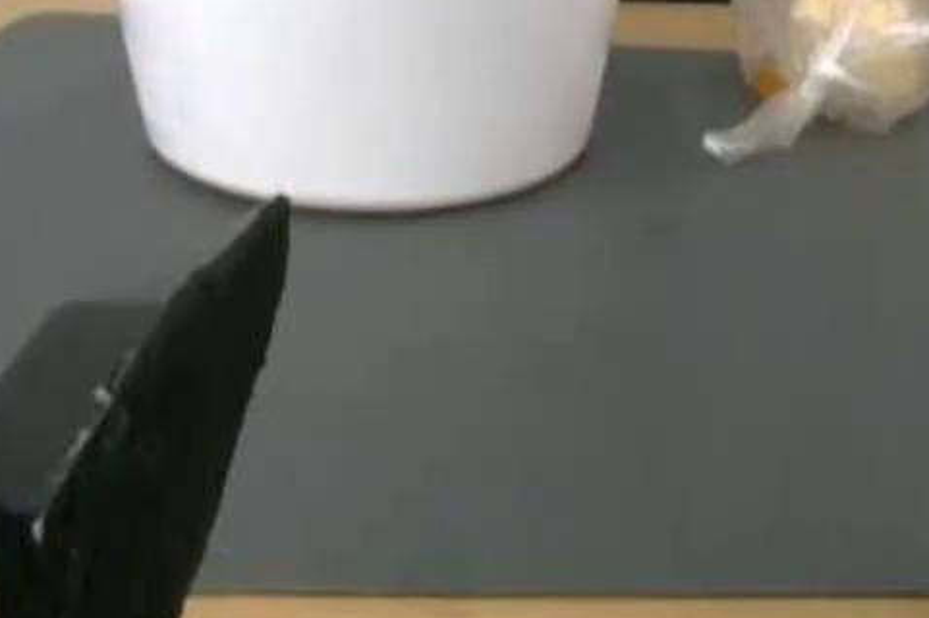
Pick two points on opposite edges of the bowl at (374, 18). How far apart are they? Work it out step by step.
Real size ~ 17.7 cm
Endpoints: (119, 15), (612, 22)
Size in pixels = sqrt((612 - 119)**2 + (22 - 15)**2) = 493 px
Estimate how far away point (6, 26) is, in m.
0.495
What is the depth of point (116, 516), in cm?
8.7
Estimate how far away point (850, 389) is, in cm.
26.5
